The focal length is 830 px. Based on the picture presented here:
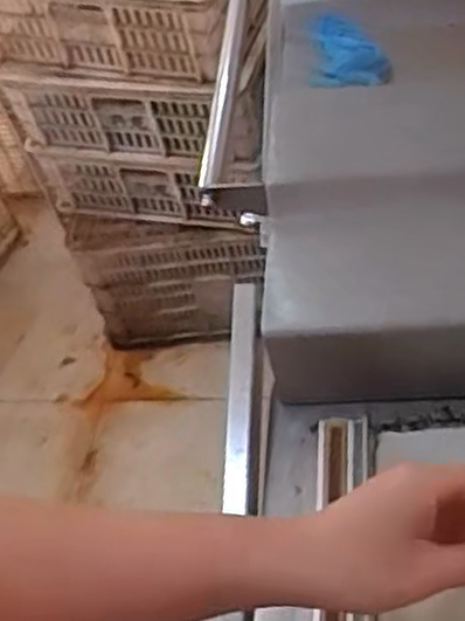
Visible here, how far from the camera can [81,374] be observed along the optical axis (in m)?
1.94

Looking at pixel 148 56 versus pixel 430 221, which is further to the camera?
pixel 148 56

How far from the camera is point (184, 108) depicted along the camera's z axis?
1.42 meters

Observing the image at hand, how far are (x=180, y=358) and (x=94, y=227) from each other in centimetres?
34.5

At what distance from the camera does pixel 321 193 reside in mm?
723

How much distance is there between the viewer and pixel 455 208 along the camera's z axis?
0.69 m

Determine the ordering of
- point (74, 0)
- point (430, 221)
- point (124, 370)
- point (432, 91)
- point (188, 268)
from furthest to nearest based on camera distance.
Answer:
point (124, 370), point (188, 268), point (74, 0), point (432, 91), point (430, 221)

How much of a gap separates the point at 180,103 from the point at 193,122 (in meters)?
0.04

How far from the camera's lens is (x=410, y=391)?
0.71 m

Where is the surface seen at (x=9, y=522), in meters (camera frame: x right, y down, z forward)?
(-0.108, 0.103, 0.428)

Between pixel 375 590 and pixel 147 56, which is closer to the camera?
pixel 375 590

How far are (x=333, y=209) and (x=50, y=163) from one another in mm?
1051

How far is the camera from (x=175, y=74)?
137.3 cm

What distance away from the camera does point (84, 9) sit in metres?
1.31

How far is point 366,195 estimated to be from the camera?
71.1cm

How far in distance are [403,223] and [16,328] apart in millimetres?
1581

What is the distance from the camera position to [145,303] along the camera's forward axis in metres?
1.79

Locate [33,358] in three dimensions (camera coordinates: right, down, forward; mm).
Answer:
(-457, 109, 2012)

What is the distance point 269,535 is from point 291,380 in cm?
29.5

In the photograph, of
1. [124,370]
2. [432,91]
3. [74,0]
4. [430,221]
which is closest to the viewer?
[430,221]

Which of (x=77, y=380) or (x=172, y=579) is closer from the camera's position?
(x=172, y=579)

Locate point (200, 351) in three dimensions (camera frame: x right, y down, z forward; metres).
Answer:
(-0.067, 0.088, 1.853)

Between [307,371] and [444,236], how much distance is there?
162 mm
